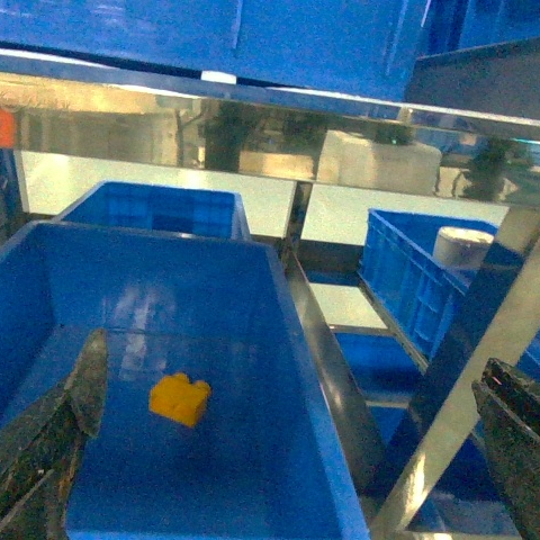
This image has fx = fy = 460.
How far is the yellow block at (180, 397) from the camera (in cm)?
58.1
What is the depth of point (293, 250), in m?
1.129
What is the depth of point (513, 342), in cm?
31.7
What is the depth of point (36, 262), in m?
0.629
